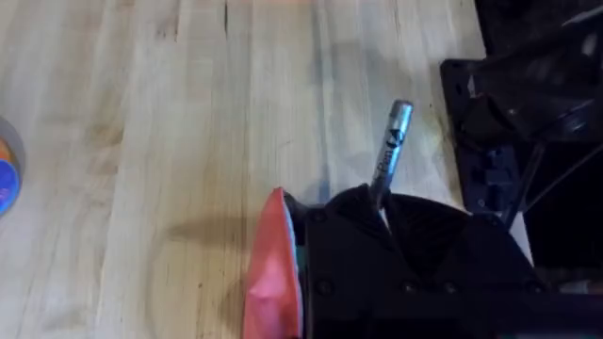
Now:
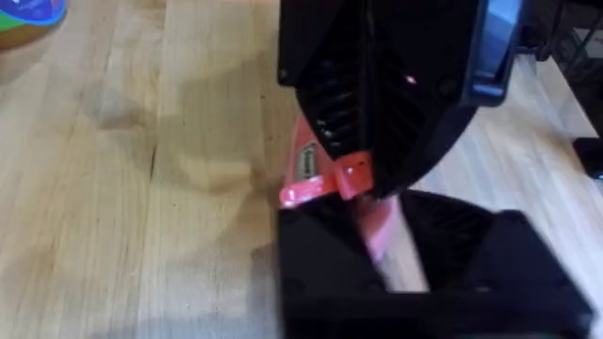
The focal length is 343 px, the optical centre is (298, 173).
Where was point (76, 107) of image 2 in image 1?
[25, 305]
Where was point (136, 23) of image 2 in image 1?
[85, 192]
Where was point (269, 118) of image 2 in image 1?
[204, 311]
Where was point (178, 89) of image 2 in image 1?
[120, 279]
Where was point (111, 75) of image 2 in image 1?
[58, 264]
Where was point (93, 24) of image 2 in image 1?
[44, 198]
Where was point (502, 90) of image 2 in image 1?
on the gripper
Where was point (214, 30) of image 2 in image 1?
[161, 198]
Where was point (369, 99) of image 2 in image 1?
moved
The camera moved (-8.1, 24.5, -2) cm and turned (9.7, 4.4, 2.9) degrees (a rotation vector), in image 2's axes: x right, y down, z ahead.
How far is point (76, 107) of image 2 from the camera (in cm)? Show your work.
Same point in image 1: (25, 305)
Lens distortion: small
Without the rotation = (25, 305) rotated by (-9.7, -4.4, -2.9) degrees = (-40, 407)
Shift in y = 407 - 107 = 300 px
Pixels from centre = 407 - 173 = 234 px
Depth = (focal length * move down - pixels from centre * move ahead) / shift = (343 * 24.5 - 234 * (-2)) / 300 = (8403.5 - (-468)) / 300 = 8871.5 / 300 = 29.6 cm
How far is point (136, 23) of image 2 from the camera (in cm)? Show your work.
Same point in image 1: (85, 192)
Lens distortion: small
Without the rotation = (85, 192) rotated by (-9.7, -4.4, -2.9) degrees = (43, 267)
Shift in y = 267 - 23 = 244 px
Pixels from centre = 267 - 173 = 94 px
Depth = (focal length * move down - pixels from centre * move ahead) / shift = (343 * 24.5 - 94 * (-2)) / 244 = (8403.5 - (-188)) / 244 = 8591.5 / 244 = 35.2 cm
